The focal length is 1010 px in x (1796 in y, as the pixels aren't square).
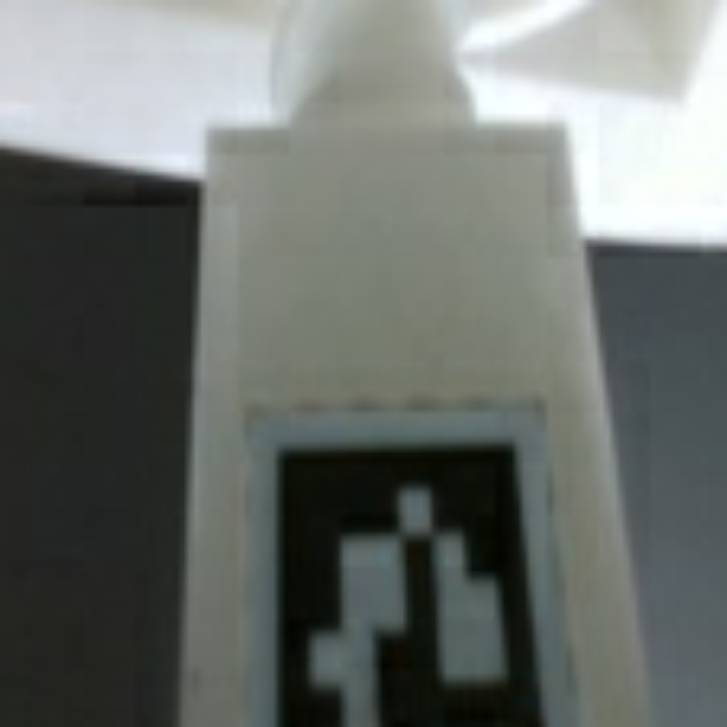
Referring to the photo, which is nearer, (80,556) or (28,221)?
(28,221)

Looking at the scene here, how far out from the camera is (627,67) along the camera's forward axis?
17.0 cm

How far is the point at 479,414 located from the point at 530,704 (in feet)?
0.046

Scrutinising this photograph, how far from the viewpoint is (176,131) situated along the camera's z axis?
0.537 feet

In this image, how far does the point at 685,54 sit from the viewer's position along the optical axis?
0.169m

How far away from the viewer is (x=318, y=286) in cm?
8.5

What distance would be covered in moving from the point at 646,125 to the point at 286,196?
10.1 cm

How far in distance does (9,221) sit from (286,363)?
14.9cm

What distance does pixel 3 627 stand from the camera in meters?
0.284

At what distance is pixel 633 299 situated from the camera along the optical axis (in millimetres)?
238

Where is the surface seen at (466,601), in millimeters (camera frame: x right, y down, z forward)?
(8, 10, 76)

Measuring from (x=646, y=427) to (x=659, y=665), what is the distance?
0.243 feet

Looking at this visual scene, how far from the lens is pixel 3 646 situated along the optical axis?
0.946ft

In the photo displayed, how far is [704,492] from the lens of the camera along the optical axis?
27.7 cm

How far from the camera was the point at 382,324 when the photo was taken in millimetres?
84

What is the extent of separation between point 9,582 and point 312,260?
0.213m

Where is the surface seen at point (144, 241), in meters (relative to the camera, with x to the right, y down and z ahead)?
(-0.047, -0.015, 0.219)

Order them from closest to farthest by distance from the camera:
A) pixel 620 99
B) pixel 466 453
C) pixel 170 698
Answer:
1. pixel 466 453
2. pixel 620 99
3. pixel 170 698

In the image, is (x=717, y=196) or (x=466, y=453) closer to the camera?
(x=466, y=453)

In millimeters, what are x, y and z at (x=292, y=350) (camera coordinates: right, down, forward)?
(-6, -1, 83)

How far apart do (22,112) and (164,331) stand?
7.6 centimetres

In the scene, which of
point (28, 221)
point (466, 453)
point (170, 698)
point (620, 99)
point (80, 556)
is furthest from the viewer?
point (170, 698)

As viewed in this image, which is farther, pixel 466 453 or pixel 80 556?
pixel 80 556
